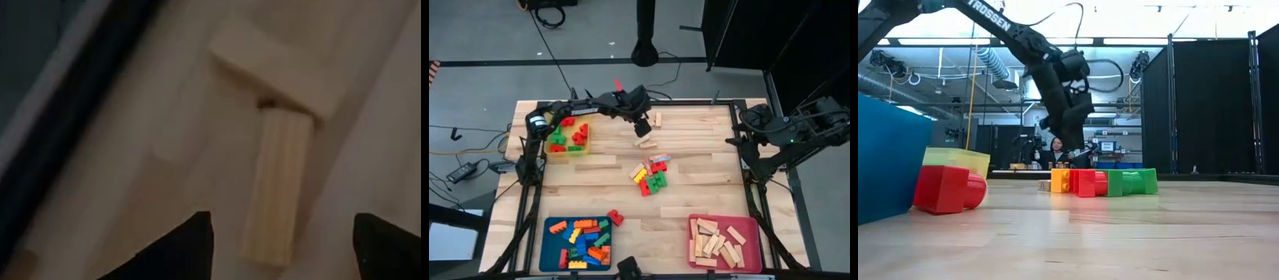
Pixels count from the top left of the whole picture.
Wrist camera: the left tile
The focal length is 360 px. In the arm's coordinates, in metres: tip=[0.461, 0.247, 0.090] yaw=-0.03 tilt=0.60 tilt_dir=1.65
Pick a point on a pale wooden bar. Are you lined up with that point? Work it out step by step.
Pale wooden bar: pixel (276, 184)
Where the gripper would land, going straight down: (287, 242)
Gap right in the image: about -0.004 m
Gap up in the image: about 0.030 m
Image right, in the arm's axes = (cos(yaw), sin(yaw)) = (cos(-0.03), sin(-0.03)) = (1.000, -0.030)
Image up, in the arm's axes = (-sin(yaw), cos(yaw)) = (0.030, 1.000)
Move = gap right * image right + gap up * image up = -0.004 * (1.000, -0.030) + 0.030 * (0.030, 1.000) = (-0.003, 0.030) m
Target = tip + move = (0.461, 0.247) + (-0.003, 0.030) = (0.458, 0.277) m
Distance to move = sqrt((-0.003)^2 + 0.030^2) = 0.030 m
Lined up (within 0.02 m)? 0.030 >= 0.02, so no
